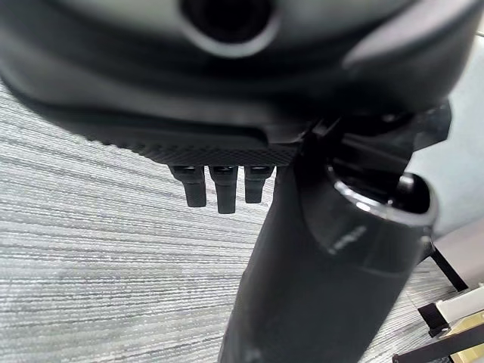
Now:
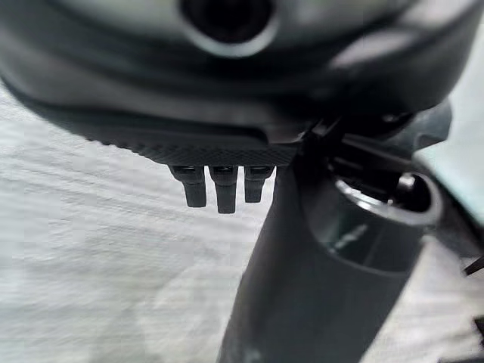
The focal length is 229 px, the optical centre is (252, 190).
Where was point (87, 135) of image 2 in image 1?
on the gripper
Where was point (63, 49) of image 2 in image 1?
on the gripper
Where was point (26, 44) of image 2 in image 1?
on the gripper
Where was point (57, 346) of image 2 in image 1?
out of view
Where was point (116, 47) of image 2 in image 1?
on the gripper
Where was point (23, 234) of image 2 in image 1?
out of view
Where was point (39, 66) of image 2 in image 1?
on the gripper
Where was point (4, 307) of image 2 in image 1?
out of view
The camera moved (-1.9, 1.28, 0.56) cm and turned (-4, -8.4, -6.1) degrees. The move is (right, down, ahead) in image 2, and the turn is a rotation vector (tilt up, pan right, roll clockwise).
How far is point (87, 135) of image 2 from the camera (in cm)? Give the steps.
In image 1: it moves with the camera, so can't triangulate
Depth by eye ≈ 6.2 cm
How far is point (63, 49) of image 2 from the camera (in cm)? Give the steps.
In image 1: it moves with the camera, so can't triangulate
Depth by eye ≈ 4.2 cm
